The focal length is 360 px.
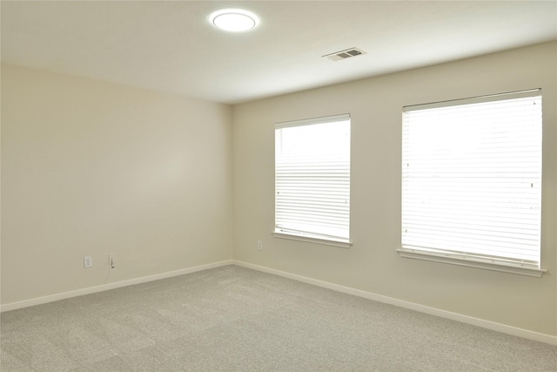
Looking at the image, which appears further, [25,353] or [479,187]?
[479,187]

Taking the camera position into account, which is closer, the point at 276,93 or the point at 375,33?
the point at 375,33

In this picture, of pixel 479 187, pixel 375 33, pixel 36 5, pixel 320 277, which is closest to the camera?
pixel 36 5

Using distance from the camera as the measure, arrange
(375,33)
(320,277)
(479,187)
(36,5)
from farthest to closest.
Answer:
(320,277) > (479,187) > (375,33) > (36,5)

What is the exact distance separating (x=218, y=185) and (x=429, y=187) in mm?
3015

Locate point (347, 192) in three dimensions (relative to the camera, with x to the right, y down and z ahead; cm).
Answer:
(80, 8, 414)

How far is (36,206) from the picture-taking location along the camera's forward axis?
12.1 ft

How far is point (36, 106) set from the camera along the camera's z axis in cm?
367

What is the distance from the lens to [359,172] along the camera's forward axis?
13.1 feet

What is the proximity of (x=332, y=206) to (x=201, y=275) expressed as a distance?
2.02 meters

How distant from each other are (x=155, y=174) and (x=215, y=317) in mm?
2137

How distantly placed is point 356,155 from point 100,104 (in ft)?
9.80

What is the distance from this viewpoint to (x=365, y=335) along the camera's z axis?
2988 millimetres

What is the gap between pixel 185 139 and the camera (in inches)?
195

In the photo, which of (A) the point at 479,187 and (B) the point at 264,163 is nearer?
(A) the point at 479,187

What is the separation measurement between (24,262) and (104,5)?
2760 mm

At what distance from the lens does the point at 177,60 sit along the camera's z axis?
3.32 meters

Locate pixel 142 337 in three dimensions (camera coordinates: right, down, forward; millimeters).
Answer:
(-1114, 1239, 2924)

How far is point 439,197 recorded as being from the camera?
3.42m

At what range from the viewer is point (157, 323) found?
321 cm

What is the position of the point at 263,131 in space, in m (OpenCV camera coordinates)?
(-0.22, -0.76, 5.06)

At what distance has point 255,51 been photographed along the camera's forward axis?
3.10 meters

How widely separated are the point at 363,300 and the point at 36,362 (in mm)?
2949
